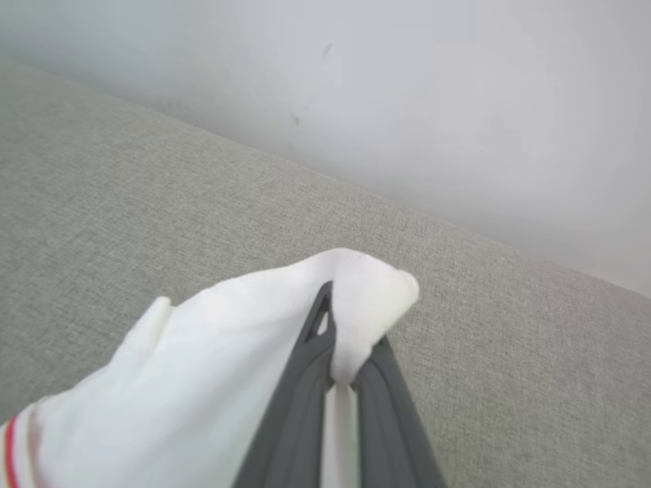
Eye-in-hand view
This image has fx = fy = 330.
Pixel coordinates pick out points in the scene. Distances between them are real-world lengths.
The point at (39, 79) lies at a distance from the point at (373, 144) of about 31 centimeters.
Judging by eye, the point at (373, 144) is 40 centimeters from the camera.
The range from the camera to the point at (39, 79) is 26 centimeters.
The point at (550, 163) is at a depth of 32 centimeters.
